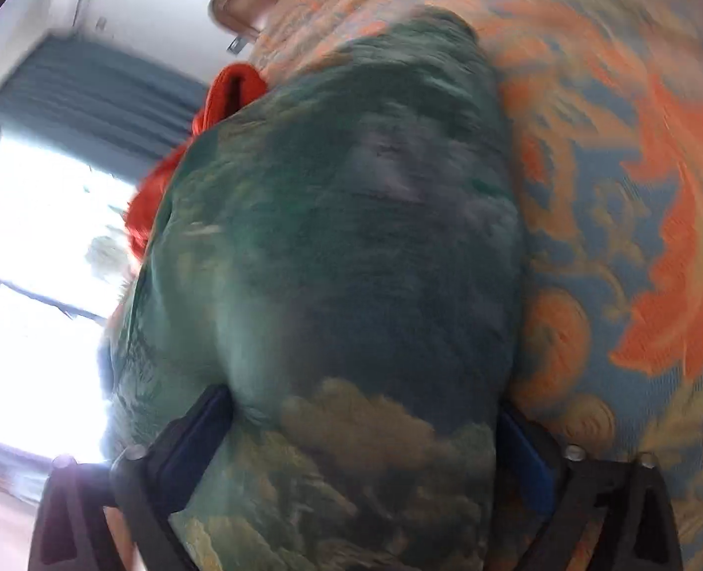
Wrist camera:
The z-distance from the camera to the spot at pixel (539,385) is 8 cm.
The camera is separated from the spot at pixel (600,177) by 7 cm.
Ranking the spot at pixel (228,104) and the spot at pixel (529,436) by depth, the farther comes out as the spot at pixel (228,104).
